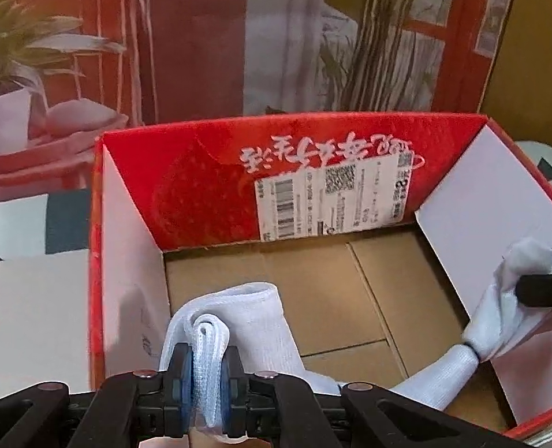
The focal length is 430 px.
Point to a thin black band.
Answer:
(471,346)

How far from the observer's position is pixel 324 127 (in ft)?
0.92

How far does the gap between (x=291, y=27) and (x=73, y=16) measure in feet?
0.79

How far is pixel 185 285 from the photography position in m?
0.31

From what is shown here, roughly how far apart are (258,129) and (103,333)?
0.16 metres

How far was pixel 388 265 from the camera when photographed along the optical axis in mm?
347

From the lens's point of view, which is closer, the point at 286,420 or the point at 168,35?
the point at 286,420

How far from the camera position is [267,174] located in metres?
0.29

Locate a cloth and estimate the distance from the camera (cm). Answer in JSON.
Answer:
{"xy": [245, 319], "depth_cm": 13.9}

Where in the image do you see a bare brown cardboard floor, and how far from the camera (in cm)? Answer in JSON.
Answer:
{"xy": [332, 301], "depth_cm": 31.8}

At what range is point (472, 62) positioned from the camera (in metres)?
0.55

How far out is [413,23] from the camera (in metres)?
0.49

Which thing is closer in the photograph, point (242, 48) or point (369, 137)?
point (369, 137)

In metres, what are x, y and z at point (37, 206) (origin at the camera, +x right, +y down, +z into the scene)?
(-0.228, -0.019, 0.371)

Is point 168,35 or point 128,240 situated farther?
point 168,35

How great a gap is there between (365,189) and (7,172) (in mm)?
433

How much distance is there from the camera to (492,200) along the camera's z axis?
0.985 feet

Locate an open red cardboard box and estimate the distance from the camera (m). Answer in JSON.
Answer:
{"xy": [97, 267], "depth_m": 0.176}

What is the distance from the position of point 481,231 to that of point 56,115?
1.493 feet

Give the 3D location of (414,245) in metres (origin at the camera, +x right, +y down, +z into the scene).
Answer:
(0.122, 0.018, 0.365)

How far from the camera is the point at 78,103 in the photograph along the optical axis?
44.7 cm
